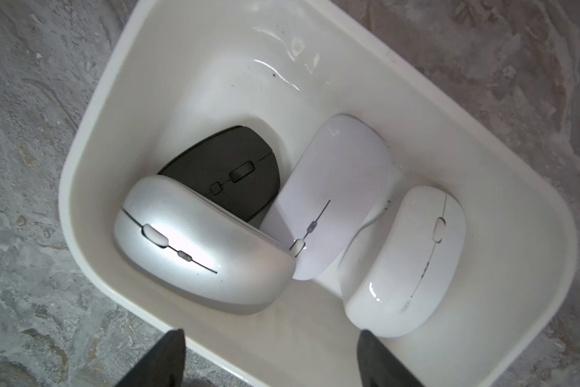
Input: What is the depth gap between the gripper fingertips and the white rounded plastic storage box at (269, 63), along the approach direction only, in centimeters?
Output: ~12.1cm.
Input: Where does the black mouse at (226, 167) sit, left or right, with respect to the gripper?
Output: Left.
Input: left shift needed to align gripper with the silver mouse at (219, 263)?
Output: Yep.
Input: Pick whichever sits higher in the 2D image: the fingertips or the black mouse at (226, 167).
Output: The black mouse at (226, 167).
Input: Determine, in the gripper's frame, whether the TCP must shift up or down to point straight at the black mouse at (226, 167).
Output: Up.
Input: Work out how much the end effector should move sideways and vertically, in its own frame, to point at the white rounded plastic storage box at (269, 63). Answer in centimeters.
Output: Left by 0.3cm and up by 9.6cm.
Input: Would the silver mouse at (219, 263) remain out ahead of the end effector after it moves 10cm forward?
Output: Nope.
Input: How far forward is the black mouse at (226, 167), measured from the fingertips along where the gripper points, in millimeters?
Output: ~82mm.
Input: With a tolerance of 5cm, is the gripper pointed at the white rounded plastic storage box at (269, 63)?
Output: Nope.
